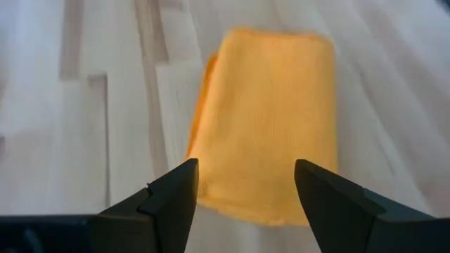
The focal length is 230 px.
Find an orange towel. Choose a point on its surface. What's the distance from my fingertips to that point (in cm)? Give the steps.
Where the fingertips would meet: pixel (248, 168), depth ≈ 11.0 cm
Orange towel: pixel (264, 123), depth ≈ 15.3 cm
Ahead = object depth - fingertip depth = 15.3 - 11.0 = 4.3 cm
Right of the fingertips ≈ 1.5 cm
Down from the fingertips ≈ -2.3 cm
Total distance = sqrt(ahead^2 + right^2 + down^2) = sqrt(4.3^2 + 1.5^2 + (-2.3)^2) = 5.1 cm
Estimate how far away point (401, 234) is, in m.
0.049
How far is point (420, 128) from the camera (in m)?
0.183
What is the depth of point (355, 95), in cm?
19.6
